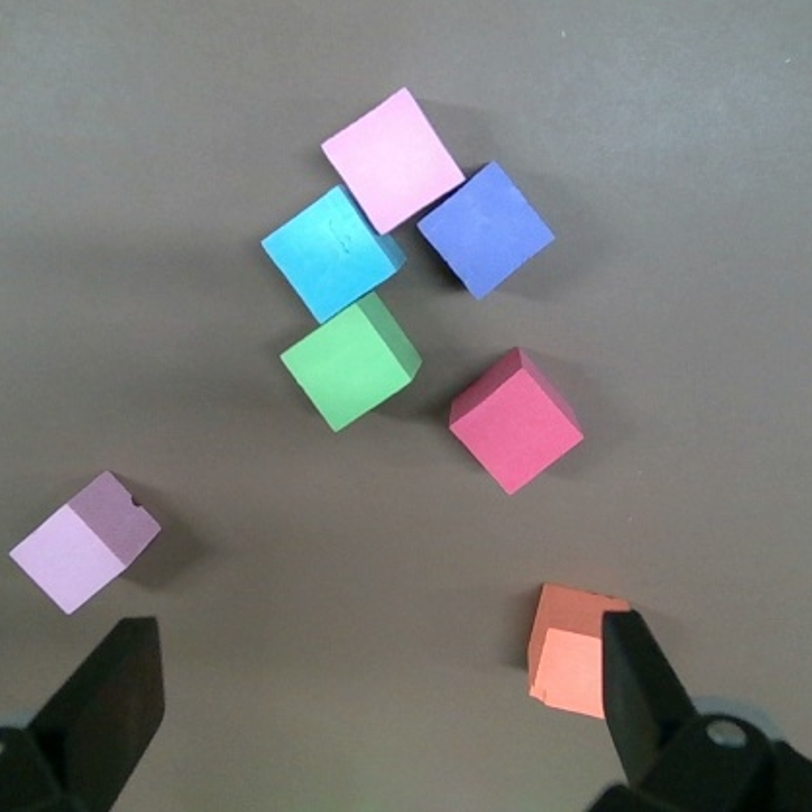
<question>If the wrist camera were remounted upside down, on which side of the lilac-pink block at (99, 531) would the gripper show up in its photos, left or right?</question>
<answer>Left.</answer>
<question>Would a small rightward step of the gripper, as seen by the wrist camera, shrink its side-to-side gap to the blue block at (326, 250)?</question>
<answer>No.</answer>
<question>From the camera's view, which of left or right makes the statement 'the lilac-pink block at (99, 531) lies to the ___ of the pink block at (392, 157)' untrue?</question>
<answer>Right.</answer>
